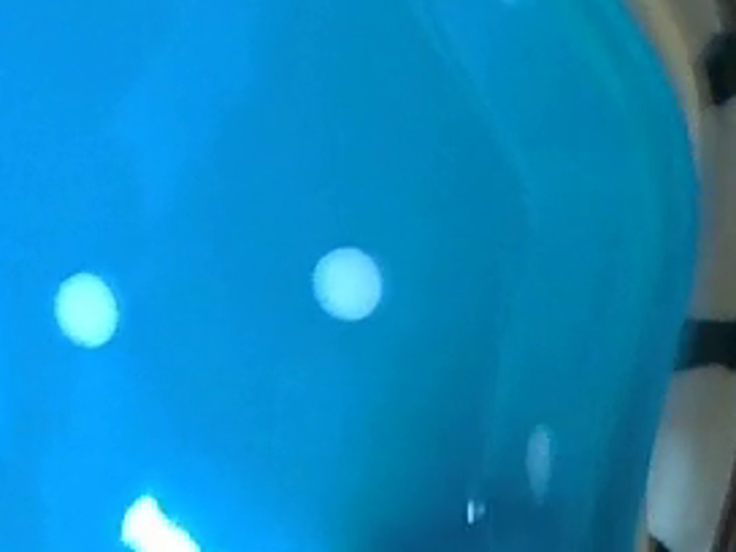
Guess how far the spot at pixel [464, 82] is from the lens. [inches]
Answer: 4.0 inches
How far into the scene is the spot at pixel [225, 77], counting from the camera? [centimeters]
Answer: 11.1 centimeters
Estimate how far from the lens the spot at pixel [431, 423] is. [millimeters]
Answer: 101 millimeters
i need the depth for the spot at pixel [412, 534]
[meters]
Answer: 0.102 meters
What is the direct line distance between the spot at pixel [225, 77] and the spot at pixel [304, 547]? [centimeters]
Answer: 4.9 centimeters
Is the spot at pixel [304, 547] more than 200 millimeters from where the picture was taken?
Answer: No
